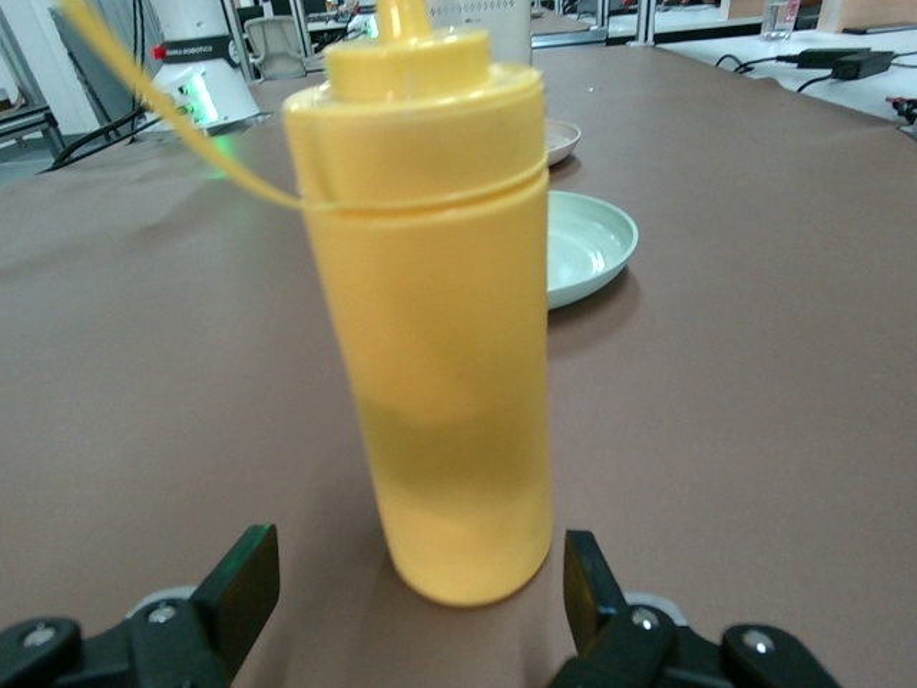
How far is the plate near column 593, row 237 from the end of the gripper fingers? 31.6 cm
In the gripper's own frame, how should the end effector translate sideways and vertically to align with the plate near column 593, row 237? right 11.4 cm, up 11.2 cm
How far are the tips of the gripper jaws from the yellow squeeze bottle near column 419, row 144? 11.4 cm
